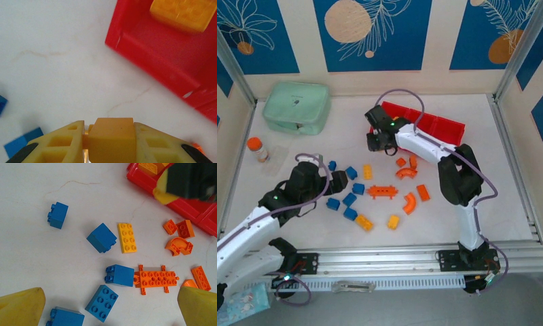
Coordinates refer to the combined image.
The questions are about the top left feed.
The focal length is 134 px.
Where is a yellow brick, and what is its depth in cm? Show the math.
Location: (111, 136)
Edge pixels: (88, 140), (135, 140)
Apparent size = 135 − 88 = 47 px
True size ≈ 2.6 cm
Distance from the camera = focal length × true size / apparent size = 134 × 2.6 / 47 = 7.4 cm
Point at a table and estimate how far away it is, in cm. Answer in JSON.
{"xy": [61, 67], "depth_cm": 19.0}
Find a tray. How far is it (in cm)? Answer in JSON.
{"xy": [149, 54], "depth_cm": 13.1}
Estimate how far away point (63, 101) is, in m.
0.189
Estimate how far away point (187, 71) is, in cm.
16.3
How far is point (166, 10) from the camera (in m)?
0.146
